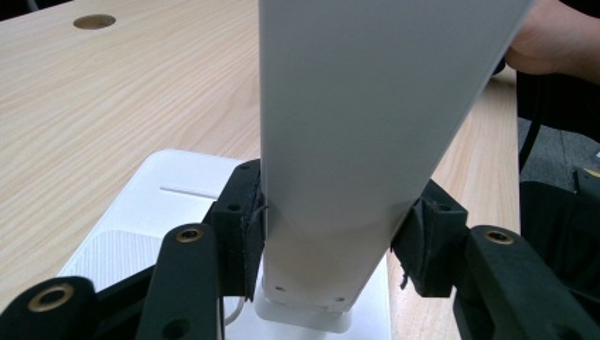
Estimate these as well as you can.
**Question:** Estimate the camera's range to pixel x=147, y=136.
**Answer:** Its depth is about 10.0 inches.

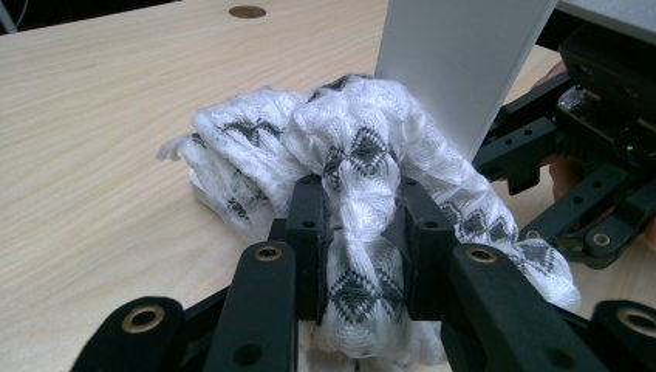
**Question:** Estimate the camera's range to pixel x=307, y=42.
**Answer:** Its depth is about 15.5 inches.

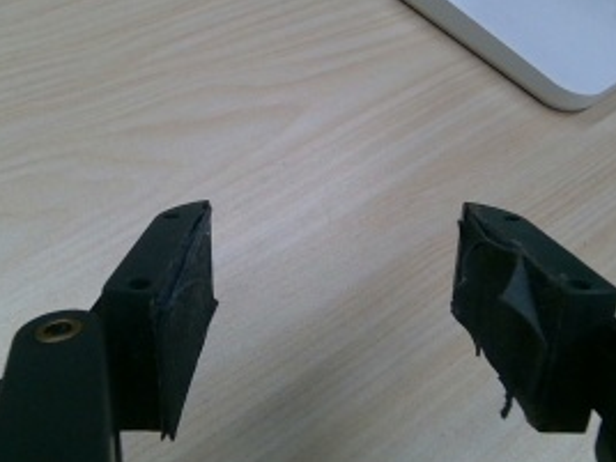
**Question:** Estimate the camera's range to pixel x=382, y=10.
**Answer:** Its depth is about 9.7 inches.

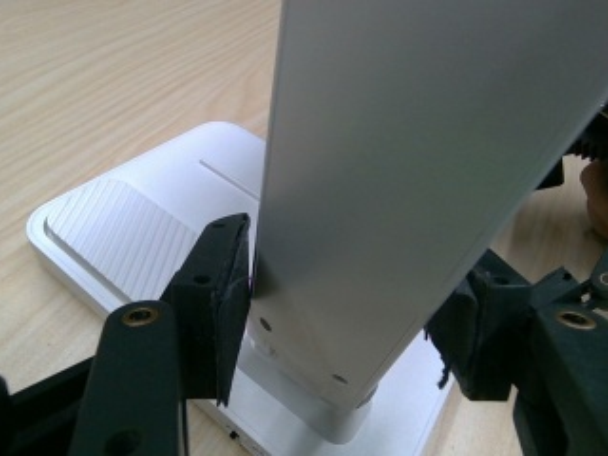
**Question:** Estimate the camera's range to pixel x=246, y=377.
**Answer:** Its depth is about 5.5 inches.

